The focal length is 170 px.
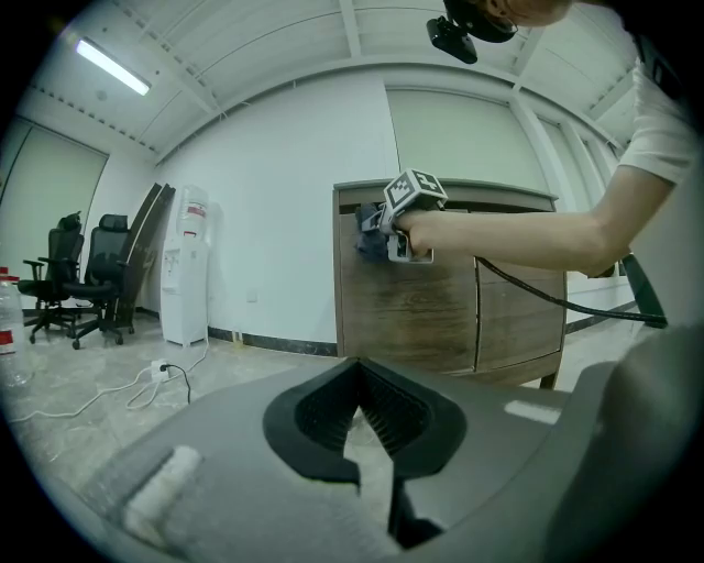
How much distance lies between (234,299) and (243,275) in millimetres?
207

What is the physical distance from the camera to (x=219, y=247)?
1.150m

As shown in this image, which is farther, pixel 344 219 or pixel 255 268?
pixel 255 268

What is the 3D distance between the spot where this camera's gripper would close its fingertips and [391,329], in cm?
32.0

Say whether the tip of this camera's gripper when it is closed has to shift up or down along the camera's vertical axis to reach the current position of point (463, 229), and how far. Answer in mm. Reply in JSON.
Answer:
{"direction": "up", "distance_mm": 127}

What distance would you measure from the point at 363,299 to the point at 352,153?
110.5 cm

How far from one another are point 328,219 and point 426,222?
854 millimetres

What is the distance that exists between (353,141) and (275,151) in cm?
65.8

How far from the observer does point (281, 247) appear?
3.458ft

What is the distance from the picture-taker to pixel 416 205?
25.7 cm

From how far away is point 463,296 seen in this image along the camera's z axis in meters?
0.383

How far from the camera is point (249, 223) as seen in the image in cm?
110.8

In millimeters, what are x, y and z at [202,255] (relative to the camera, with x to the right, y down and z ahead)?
(-1228, -180, 1083)

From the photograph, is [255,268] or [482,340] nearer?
[482,340]

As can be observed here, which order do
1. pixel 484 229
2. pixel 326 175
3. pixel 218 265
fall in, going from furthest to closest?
1. pixel 218 265
2. pixel 326 175
3. pixel 484 229

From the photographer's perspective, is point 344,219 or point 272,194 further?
point 272,194

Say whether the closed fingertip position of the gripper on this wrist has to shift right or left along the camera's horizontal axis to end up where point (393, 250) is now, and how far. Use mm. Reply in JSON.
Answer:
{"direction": "right", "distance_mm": 69}

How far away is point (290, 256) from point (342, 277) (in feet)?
2.397

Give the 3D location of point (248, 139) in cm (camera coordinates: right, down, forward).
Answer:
(-102.5, -136.1, 117.7)

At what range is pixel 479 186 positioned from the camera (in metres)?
0.376

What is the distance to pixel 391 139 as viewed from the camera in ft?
3.203

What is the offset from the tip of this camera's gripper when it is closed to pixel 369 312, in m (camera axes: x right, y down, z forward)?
(0.034, 0.037, 0.306)

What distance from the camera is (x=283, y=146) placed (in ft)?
3.609

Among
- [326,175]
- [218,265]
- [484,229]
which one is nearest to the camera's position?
[484,229]

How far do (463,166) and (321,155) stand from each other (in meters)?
1.074

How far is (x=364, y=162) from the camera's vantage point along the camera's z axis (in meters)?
0.994

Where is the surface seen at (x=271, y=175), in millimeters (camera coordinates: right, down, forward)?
(-636, -799, 1098)
